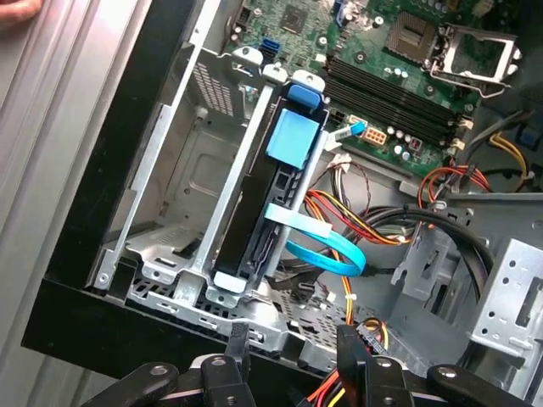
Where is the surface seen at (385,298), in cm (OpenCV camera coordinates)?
(11.7, 9.3, 34.4)

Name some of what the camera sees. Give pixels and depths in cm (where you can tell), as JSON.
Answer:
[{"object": "blue data cable", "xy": [331, 249]}, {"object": "disk", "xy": [261, 213], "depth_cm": 18.1}]

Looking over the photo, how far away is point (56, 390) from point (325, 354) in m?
0.31

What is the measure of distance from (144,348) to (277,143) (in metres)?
0.12

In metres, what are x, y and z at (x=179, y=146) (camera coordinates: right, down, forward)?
(-0.082, -0.055, 0.300)

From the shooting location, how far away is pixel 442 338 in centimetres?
25.1

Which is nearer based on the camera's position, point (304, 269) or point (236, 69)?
point (236, 69)

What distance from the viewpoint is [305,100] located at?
0.17 meters

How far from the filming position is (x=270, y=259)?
188mm

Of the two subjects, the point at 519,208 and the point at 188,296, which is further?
the point at 519,208

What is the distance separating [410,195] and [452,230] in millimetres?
85

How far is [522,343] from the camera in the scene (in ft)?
0.61

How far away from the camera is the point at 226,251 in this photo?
0.18 m

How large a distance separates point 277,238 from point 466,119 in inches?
9.60

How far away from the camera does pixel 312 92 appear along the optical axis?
0.554 ft

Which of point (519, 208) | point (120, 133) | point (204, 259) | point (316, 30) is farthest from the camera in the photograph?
point (316, 30)

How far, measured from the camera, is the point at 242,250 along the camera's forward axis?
0.18 meters

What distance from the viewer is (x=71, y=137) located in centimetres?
32.1
